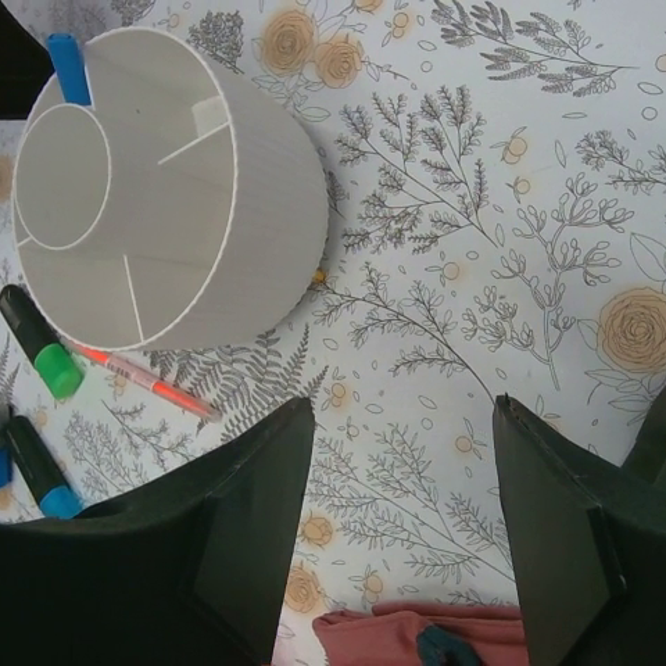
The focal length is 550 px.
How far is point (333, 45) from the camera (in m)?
0.312
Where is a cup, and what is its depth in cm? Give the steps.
Pixel: (158, 182)
Opposite edges: (165, 33), (174, 349)
Span in the image = √((174 - 165)² + (349 - 33)²) = 316 px
Actual span ≈ 14.1 cm
Distance = focal length · actual span / span in the image = 550 · 14.1 / 316 = 24.5 cm
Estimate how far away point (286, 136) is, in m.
0.260
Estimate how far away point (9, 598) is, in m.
0.042
